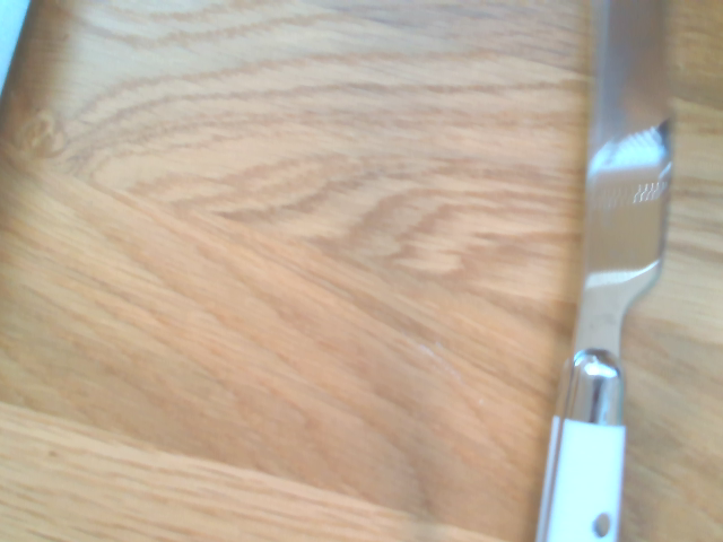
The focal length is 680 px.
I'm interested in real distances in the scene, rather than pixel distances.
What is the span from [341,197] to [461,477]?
0.212 feet

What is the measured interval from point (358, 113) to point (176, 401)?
0.239 ft

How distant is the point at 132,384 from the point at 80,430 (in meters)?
0.015

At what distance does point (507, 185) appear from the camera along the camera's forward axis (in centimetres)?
14.6

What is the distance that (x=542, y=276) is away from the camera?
14.6 cm

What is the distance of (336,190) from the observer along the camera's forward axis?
14.7cm

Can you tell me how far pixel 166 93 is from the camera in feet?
0.484

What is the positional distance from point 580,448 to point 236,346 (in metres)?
0.073

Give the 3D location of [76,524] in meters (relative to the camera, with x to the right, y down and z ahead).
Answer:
(-0.061, 0.055, 0.146)

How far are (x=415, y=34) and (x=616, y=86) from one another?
4.4 cm

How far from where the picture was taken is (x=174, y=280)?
0.147m

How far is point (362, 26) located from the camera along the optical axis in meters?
0.148

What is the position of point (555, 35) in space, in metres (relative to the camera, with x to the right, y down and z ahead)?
(0.041, -0.049, 0.147)

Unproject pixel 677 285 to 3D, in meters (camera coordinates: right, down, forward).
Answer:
(0.066, 0.004, 0.145)

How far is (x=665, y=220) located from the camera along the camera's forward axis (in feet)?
0.479

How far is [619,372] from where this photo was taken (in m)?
0.142

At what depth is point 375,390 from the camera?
14.6cm
